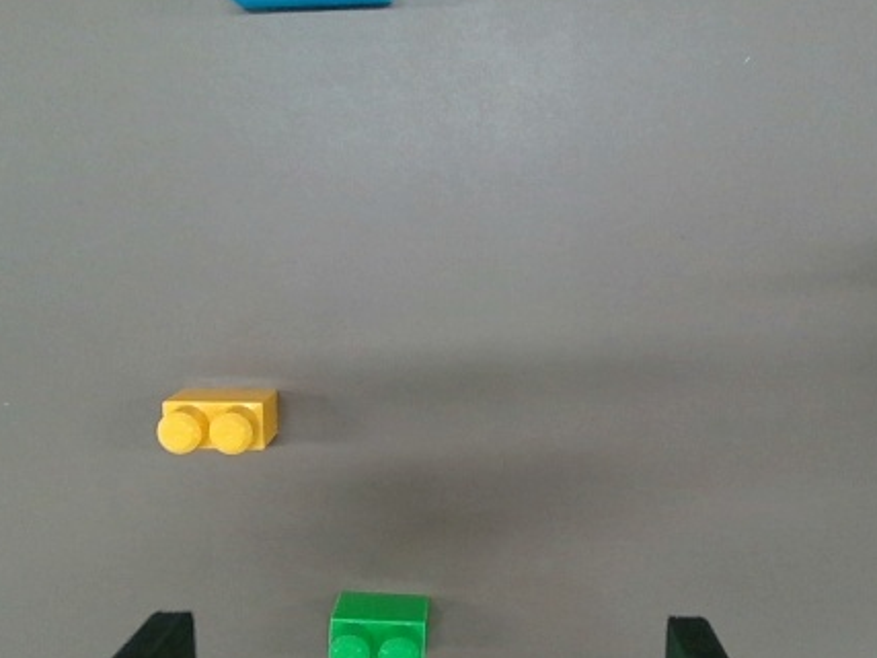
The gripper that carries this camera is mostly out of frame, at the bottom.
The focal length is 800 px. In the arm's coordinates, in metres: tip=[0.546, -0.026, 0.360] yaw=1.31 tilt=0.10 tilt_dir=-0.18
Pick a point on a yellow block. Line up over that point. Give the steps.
Yellow block: pixel (229, 420)
Spot straight below the gripper: (464, 322)
Error right in the picture: about -0.142 m
Error up in the picture: about -0.046 m
Picture right, in the arm's axes = (cos(yaw), sin(yaw)) = (cos(1.31), sin(1.31)) = (0.258, 0.966)
Picture up, in the arm's axes = (-sin(yaw), cos(yaw)) = (-0.966, 0.258)
Move = error right * picture right + error up * picture up = -0.142 * (0.258, 0.966) + (-0.046) * (-0.966, 0.258) = (0.008, -0.149) m
New position = tip + move = (0.546, -0.026) + (0.008, -0.149) = (0.554, -0.175) m
Distance to move = sqrt(0.008^2 + (-0.149)^2) = 0.149 m
Lined up before moving (within 0.02 m)? 0.149 >= 0.02, so no
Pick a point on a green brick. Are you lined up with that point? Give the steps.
Green brick: pixel (380, 630)
Spot straight below the gripper: (464, 322)
Error right in the picture: about -0.059 m
Error up in the picture: about -0.194 m
Picture right, in the arm's axes = (cos(yaw), sin(yaw)) = (cos(1.31), sin(1.31)) = (0.258, 0.966)
Picture up, in the arm's axes = (-sin(yaw), cos(yaw)) = (-0.966, 0.258)
Move = error right * picture right + error up * picture up = -0.059 * (0.258, 0.966) + (-0.194) * (-0.966, 0.258) = (0.172, -0.107) m
New position = tip + move = (0.546, -0.026) + (0.172, -0.107) = (0.718, -0.133) m
Distance to move = sqrt(0.172^2 + (-0.107)^2) = 0.203 m
Lined up (within 0.02 m)? 0.203 >= 0.02, so no
